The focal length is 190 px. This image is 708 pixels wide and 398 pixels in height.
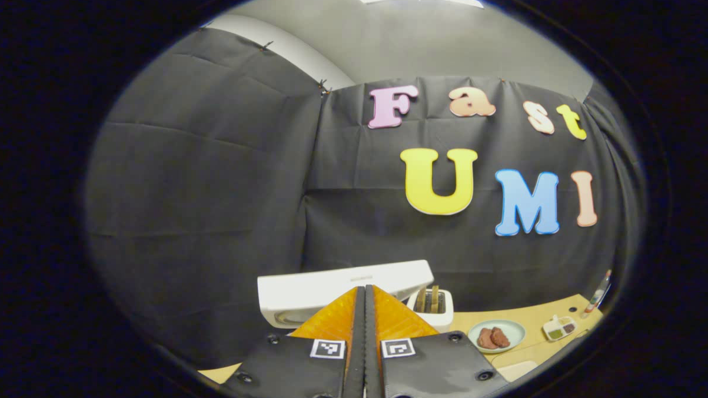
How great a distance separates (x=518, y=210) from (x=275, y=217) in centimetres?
113.0

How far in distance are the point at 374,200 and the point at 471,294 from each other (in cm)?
67.0

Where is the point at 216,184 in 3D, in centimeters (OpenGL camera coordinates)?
(-56.0, 7.2, -61.2)

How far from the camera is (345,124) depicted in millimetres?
1080

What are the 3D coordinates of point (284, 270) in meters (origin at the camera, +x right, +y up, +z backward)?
(-0.382, -0.436, -0.906)

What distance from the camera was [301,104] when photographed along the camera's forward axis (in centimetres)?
103.8

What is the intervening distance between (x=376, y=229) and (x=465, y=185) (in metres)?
0.459

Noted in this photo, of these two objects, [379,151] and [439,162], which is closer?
[439,162]

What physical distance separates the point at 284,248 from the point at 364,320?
0.947m

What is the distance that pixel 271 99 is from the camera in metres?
0.821

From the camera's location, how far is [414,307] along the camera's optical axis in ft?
1.457

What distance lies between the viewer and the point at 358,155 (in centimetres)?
97.7

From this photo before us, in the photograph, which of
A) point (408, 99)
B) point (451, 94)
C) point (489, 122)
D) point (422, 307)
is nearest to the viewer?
point (422, 307)

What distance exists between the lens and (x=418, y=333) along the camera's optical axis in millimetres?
66

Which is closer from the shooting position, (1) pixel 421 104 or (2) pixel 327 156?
(1) pixel 421 104

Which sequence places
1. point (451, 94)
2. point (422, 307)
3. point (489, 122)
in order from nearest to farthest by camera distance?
point (422, 307)
point (489, 122)
point (451, 94)

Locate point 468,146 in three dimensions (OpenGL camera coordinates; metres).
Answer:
(0.516, 0.276, -0.710)

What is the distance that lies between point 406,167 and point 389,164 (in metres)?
0.090

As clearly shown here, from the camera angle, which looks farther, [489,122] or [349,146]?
[349,146]

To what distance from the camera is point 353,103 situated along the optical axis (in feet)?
3.578

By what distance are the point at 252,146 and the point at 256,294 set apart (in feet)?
2.674

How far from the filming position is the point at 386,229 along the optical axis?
0.823 meters

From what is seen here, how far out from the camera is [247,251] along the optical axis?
72.9 centimetres
